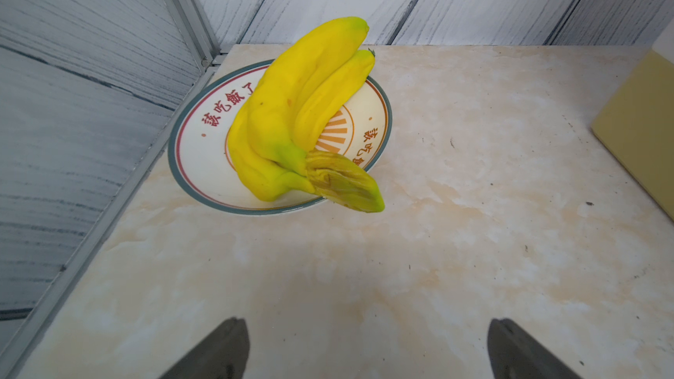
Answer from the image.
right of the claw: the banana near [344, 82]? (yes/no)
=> no
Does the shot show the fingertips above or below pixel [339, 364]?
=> In the shot, the fingertips are above pixel [339, 364].
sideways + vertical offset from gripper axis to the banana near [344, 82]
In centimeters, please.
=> Move 1.4 centimeters left and 5.2 centimeters up.
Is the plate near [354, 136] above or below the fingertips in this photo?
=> In the photo, the plate near [354, 136] is above the fingertips.
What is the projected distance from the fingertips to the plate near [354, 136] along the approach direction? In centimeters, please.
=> Still 17.5 centimeters.
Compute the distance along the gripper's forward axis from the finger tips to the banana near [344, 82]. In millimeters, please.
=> About 194 millimeters along the axis.
